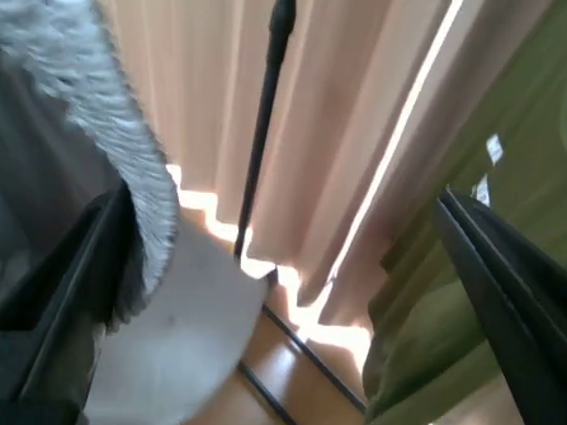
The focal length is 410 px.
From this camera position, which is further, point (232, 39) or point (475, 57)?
point (232, 39)

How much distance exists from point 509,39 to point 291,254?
71.3 centimetres

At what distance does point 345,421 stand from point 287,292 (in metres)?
0.354

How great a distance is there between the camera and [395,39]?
0.592 metres

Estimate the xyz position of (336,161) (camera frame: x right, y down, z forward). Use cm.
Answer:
(10.1, -9.6, 80.1)

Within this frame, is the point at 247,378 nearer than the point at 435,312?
No

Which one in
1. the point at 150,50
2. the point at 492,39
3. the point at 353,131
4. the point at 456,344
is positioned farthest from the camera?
the point at 150,50

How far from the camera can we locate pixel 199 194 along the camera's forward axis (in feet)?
4.296

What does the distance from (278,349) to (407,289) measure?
0.578 meters

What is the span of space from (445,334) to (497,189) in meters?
0.153

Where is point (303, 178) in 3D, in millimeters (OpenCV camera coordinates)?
(42, -72, 890)

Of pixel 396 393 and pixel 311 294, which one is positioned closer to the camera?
pixel 396 393

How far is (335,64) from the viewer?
678 millimetres

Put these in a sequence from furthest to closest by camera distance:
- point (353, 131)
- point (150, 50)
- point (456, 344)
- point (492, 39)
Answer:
point (150, 50) → point (353, 131) → point (492, 39) → point (456, 344)

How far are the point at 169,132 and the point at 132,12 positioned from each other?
0.359m

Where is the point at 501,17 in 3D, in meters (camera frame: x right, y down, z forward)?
(0.254, -0.228, 0.500)

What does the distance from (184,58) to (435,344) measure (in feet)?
2.694

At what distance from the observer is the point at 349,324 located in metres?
1.090

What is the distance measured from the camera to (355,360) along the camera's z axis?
1.051 meters

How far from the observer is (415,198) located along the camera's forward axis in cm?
71.9

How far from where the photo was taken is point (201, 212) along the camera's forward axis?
1313mm

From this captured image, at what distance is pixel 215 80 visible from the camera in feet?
3.172

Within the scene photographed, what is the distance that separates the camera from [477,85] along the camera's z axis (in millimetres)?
558
